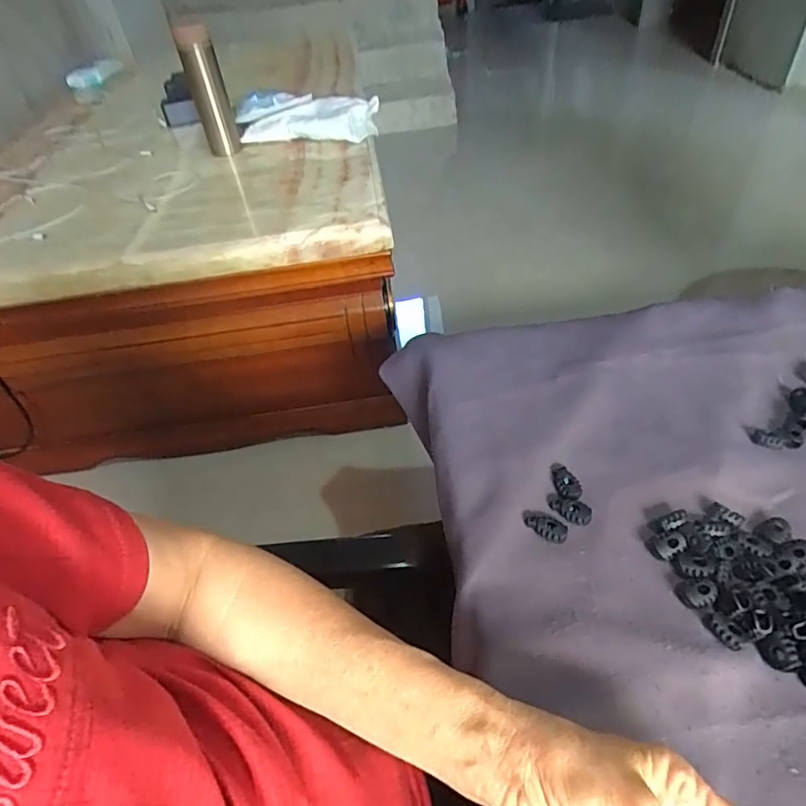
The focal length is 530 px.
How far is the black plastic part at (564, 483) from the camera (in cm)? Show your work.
Opposite edges: (550, 467), (580, 497)
True size: about 3.2 cm
Size in pixels = sqrt((580 - 550)^2 + (497 - 467)^2) = 42 px
Depth = focal length * true size / size in pixels = 530 * 3.2 / 42 = 40.4 cm
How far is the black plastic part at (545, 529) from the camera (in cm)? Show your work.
Opposite edges: (522, 515), (567, 537)
True size: about 3.6 cm
Size in pixels = sqrt((567 - 522)^2 + (537 - 515)^2) = 50 px
Depth = focal length * true size / size in pixels = 530 * 3.6 / 50 = 38.2 cm
